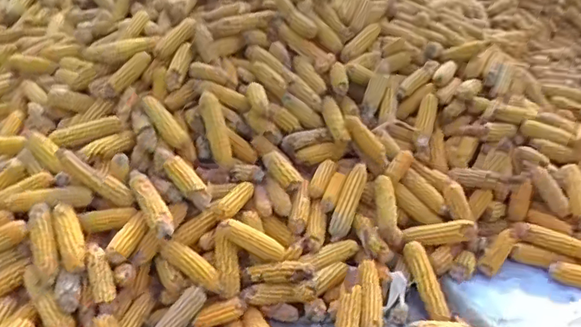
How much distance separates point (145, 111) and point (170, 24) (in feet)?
0.978

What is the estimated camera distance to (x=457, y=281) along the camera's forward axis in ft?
4.225

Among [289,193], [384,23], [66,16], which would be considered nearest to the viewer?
[289,193]

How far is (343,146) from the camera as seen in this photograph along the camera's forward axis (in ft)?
4.495

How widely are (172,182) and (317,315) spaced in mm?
459

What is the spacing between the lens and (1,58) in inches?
68.64

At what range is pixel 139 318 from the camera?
1115mm

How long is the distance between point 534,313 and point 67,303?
3.389 ft

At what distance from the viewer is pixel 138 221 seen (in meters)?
1.114

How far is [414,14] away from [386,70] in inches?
6.69

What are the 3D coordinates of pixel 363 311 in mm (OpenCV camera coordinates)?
(163, 330, 1150)

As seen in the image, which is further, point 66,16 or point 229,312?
point 66,16

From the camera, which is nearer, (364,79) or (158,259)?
(158,259)

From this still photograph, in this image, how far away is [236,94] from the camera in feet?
4.366

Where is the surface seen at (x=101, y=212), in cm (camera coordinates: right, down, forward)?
(-43.6, 11.4, 118.9)

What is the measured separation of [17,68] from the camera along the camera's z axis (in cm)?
158.2

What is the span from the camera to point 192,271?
1.132 meters

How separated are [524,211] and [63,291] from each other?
1.149 meters

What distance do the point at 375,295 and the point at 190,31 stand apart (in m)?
0.821

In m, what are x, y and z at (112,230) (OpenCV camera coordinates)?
(-0.412, 0.155, 1.189)

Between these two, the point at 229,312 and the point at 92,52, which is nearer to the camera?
the point at 229,312

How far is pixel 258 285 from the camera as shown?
3.806 feet

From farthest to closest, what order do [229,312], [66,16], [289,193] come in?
[66,16] → [289,193] → [229,312]
